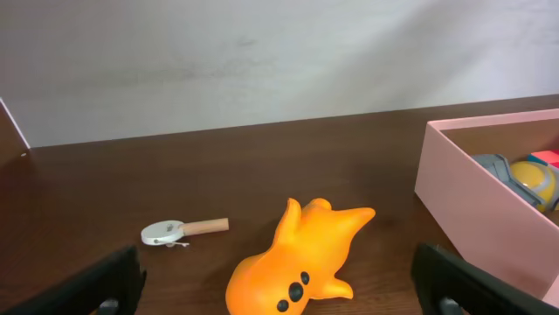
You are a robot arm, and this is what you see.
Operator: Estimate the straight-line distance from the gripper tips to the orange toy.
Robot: 13.1 cm
